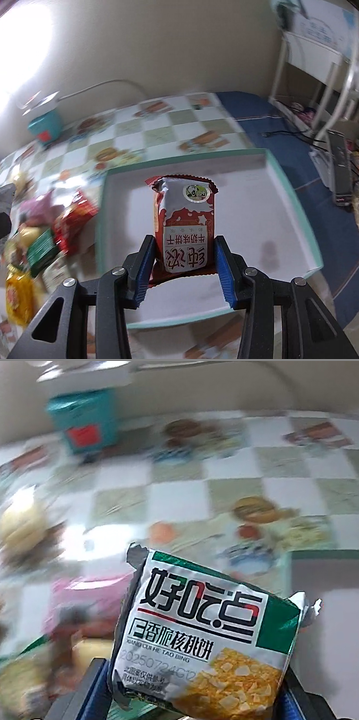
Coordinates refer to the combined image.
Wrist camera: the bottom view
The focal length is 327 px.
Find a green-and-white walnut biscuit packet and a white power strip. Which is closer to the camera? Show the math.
Green-and-white walnut biscuit packet: pixel (203, 631), depth ≈ 10.5 cm
White power strip: pixel (93, 362), depth ≈ 31.7 cm
Comparison: 10.5 < 31.7
Closer: green-and-white walnut biscuit packet
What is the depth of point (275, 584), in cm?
30.1
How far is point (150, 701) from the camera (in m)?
0.100
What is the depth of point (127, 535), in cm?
33.8
